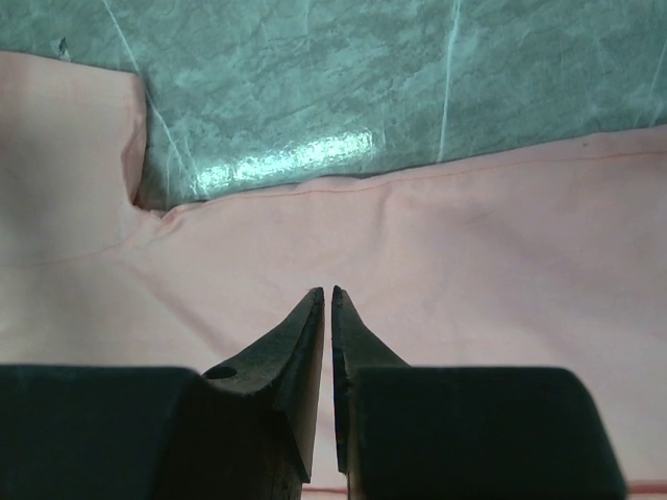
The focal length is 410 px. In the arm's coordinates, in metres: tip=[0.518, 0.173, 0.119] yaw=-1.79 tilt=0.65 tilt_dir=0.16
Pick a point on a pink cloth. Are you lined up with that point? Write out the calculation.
Pink cloth: pixel (522, 255)
Where the gripper would land if it went straight down: (380, 234)
Gap right in the image ~ 0.080 m
Gap up in the image ~ -0.008 m
Image right, in the arm's axes = (cos(yaw), sin(yaw)) = (cos(-1.79), sin(-1.79)) = (-0.217, -0.976)
Image up, in the arm's axes = (-sin(yaw), cos(yaw)) = (0.976, -0.217)
Move = gap right * image right + gap up * image up = 0.080 * (-0.217, -0.976) + (-0.008) * (0.976, -0.217) = (-0.025, -0.076) m
New position = tip + move = (0.518, 0.173) + (-0.025, -0.076) = (0.493, 0.097) m
Distance to move = sqrt((-0.025)**2 + (-0.076)**2) = 0.080 m
Lined up (within 0.02 m)? 0.080 >= 0.02, so no
